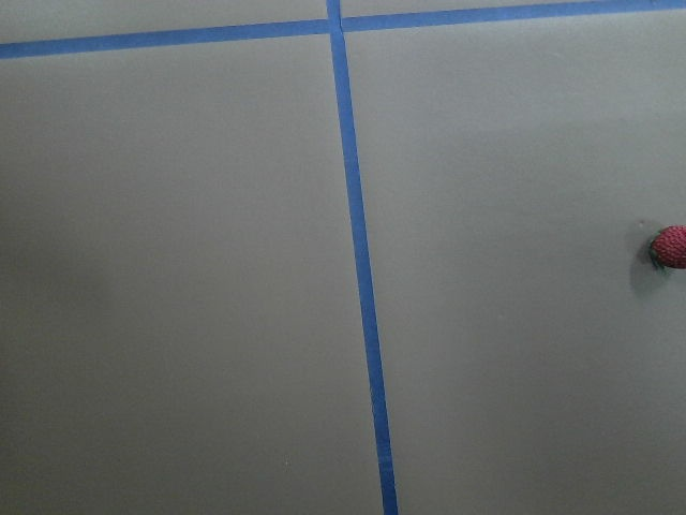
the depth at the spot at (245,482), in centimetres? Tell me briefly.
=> Its depth is about 33.2 cm.
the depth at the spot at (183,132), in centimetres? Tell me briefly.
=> Its depth is about 33.0 cm.
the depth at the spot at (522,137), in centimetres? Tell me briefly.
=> Its depth is about 35.0 cm.
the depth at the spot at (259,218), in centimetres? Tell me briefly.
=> Its depth is about 33.4 cm.
